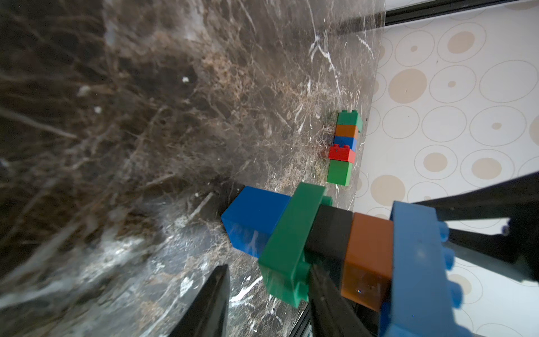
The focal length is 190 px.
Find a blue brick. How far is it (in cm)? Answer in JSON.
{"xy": [249, 219], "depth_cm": 12.2}
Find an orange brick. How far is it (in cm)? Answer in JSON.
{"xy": [367, 270], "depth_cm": 8.5}
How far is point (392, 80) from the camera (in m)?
0.66
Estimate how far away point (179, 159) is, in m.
0.10
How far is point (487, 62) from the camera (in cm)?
54.1
